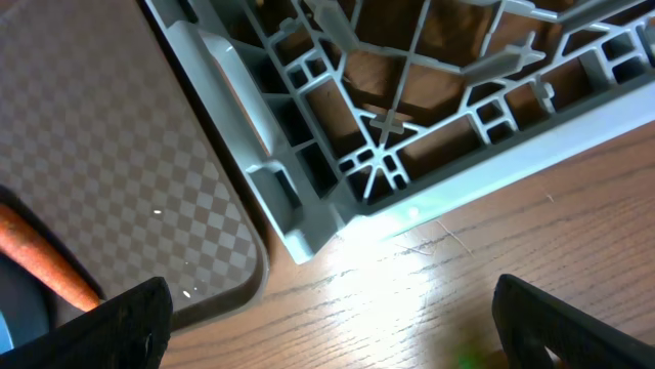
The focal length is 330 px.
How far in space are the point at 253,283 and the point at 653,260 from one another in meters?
0.264

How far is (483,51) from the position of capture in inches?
7.49

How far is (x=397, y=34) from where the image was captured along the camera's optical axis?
20.0 centimetres

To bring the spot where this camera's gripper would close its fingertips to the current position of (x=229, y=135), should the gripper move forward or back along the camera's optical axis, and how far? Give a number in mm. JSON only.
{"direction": "forward", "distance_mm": 39}

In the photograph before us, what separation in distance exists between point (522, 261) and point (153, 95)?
11.19 inches

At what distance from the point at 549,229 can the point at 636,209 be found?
4.7 centimetres

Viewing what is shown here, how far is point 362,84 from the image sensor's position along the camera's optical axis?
211 mm

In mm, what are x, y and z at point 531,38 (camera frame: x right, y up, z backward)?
(115, 80, -182)

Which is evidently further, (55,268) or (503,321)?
(55,268)

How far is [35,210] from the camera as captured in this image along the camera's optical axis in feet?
0.959

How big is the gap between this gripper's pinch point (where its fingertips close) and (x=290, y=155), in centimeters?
8.8

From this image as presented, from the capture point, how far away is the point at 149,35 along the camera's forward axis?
0.236m

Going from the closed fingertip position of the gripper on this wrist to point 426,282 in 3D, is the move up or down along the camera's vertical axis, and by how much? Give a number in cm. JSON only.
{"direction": "down", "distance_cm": 3.5}

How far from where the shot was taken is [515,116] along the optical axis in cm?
19.6

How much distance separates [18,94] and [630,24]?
0.419 meters

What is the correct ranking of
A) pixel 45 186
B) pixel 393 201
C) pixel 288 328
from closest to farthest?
pixel 393 201 → pixel 288 328 → pixel 45 186

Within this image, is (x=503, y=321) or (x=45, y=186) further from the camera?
(x=45, y=186)

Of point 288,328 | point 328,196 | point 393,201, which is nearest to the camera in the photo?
point 328,196

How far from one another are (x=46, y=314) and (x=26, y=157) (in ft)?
0.476

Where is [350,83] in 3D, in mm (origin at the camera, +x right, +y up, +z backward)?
(17, 63, -212)

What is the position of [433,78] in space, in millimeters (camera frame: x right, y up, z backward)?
(67, 64, -202)

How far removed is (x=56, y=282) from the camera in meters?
0.282

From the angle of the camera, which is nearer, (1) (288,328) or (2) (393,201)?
(2) (393,201)

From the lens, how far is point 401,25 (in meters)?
0.198

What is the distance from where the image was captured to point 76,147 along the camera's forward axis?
0.269m

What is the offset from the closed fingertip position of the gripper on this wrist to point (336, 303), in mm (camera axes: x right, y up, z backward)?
(9, -57, -156)

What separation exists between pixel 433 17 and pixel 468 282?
0.172m
